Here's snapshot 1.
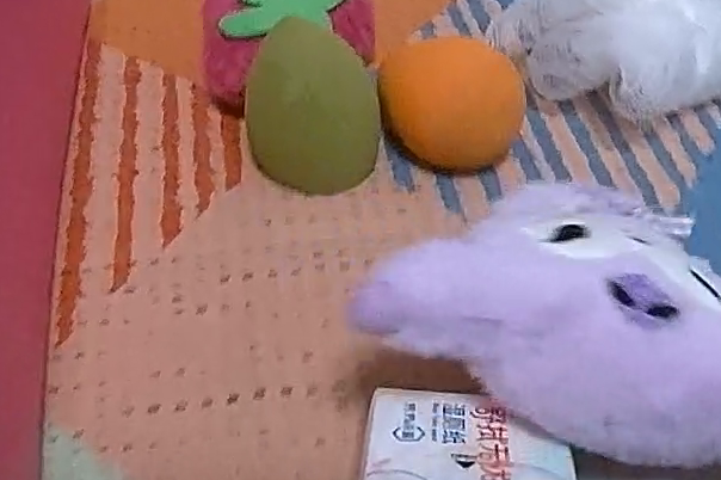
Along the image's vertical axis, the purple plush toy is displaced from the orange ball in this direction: down.
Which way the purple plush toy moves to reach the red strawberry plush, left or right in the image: left.
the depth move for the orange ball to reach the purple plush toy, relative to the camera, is closer
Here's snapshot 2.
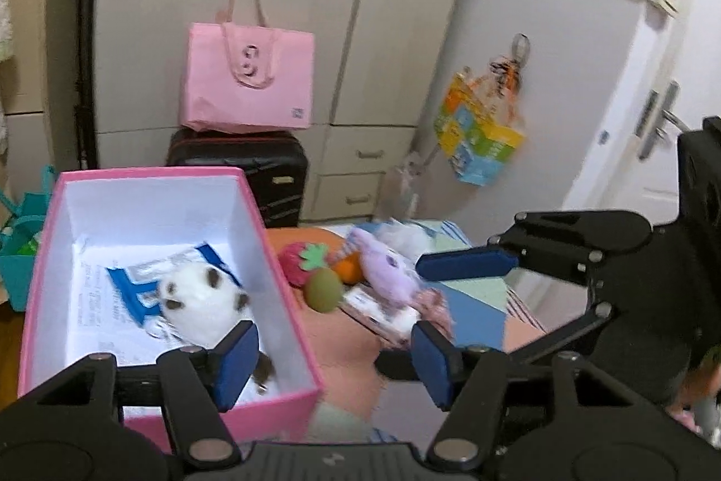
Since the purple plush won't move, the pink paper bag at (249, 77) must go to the right in the image to meet it.
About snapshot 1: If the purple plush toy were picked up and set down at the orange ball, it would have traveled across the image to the left.
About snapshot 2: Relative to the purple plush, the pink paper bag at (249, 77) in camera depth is farther.
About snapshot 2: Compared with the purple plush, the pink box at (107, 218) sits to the left in the photo.
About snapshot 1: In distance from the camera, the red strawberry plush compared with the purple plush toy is farther.
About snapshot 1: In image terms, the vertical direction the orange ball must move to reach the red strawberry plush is up.
